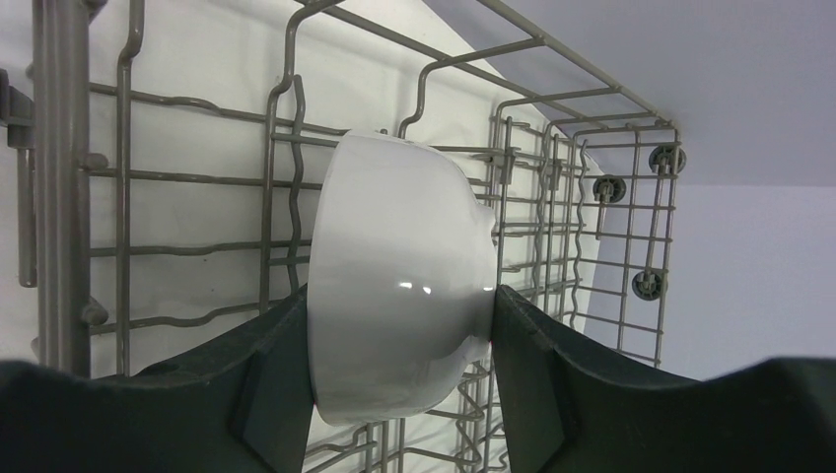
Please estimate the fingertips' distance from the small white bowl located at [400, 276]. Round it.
Around 4 cm, I'd say.
